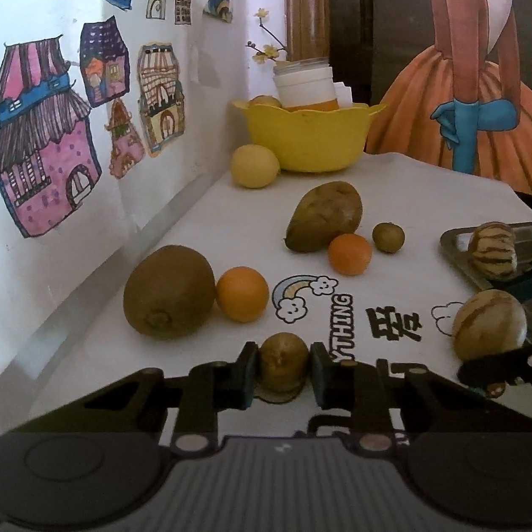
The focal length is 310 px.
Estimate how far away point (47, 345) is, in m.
0.150
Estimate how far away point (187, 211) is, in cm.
32.6
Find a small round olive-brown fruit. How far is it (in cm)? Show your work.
Position in the image: (387, 235)
Edge pixels: (388, 222), (388, 253)
Span in the image = 253 − 222 = 31 px
Physical span ≈ 2.6 cm
Depth = focal length × physical span ÷ span in the image = 310 × 2.6 ÷ 31 = 26.0 cm
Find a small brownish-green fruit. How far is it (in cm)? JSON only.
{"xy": [169, 292], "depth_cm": 16.2}
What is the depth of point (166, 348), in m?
0.176
